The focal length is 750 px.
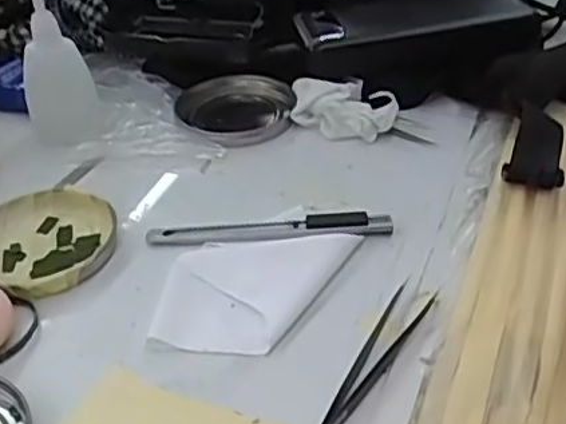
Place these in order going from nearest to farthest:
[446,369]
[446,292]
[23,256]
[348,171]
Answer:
1. [446,369]
2. [446,292]
3. [23,256]
4. [348,171]

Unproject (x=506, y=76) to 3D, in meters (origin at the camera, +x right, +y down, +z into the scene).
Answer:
(0.138, -0.084, 0.472)

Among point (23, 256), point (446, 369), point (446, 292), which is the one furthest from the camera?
point (23, 256)

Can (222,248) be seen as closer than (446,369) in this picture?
No

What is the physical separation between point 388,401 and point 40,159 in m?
0.298

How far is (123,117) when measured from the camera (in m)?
0.490

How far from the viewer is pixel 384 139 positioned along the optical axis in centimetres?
45.9

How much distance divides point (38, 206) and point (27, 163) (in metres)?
0.091

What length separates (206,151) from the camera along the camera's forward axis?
45.6 cm

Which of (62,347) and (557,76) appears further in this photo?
(557,76)

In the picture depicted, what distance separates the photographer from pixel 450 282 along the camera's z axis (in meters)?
0.362

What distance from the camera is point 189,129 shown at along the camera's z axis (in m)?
0.472

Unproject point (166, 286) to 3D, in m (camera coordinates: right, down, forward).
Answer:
(-0.056, 0.036, 0.361)

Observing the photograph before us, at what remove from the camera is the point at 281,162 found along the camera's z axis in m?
0.449

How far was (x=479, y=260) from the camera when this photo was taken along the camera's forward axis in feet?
1.184

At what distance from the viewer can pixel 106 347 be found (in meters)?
0.336

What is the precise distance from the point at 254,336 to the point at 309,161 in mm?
147

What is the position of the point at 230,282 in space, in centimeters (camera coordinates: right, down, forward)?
(-2.5, 3.4, 36.3)

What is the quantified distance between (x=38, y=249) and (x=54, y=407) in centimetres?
11.1

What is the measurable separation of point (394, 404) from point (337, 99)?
0.222 metres

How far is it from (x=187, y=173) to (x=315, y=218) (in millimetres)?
98

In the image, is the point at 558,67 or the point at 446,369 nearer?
the point at 446,369

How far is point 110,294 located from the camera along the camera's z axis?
1.217ft
